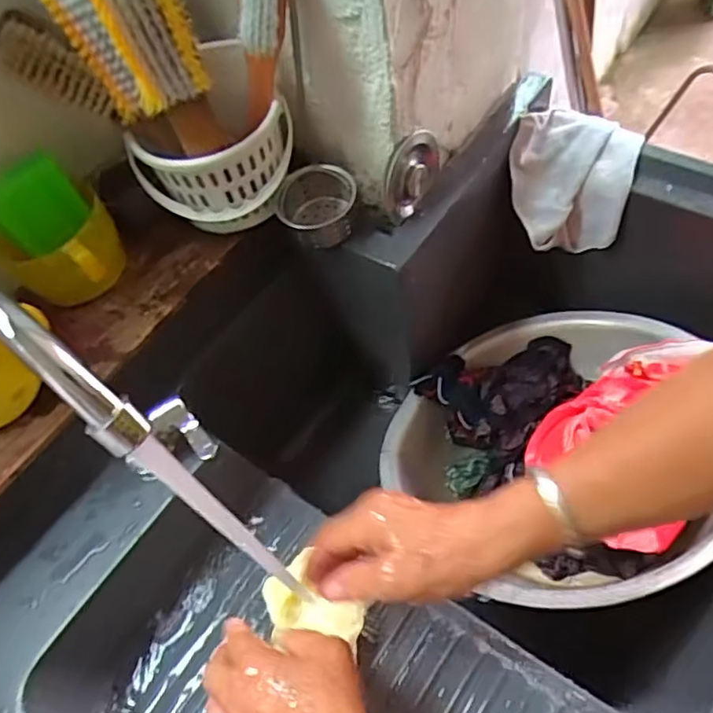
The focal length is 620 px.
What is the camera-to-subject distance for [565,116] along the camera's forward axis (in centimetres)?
65.9

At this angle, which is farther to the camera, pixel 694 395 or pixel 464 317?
pixel 464 317

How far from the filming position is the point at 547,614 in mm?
496

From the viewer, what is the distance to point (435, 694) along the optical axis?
0.454 m

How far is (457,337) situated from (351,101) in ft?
1.416

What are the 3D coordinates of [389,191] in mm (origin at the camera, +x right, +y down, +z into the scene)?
(30, -147, 560)

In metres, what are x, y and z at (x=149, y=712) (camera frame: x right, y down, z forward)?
(-0.168, 0.290, 0.505)

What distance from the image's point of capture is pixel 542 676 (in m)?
0.438

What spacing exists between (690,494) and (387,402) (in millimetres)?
482

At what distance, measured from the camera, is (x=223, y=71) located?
49.7 centimetres

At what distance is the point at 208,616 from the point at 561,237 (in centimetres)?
53.9

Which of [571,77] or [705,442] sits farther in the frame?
[571,77]

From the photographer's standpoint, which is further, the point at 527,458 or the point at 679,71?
the point at 679,71

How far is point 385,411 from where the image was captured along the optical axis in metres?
0.790

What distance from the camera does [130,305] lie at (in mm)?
548

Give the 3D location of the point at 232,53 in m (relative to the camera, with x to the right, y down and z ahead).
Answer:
(-0.093, -0.228, 0.477)

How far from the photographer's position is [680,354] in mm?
627

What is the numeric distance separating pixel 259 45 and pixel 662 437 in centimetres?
38.5

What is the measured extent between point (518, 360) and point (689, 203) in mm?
242

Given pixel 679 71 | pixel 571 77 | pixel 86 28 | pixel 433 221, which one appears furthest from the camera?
pixel 679 71

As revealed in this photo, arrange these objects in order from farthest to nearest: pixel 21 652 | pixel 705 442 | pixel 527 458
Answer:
pixel 527 458
pixel 21 652
pixel 705 442

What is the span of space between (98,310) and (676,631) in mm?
538

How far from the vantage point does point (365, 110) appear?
0.527m
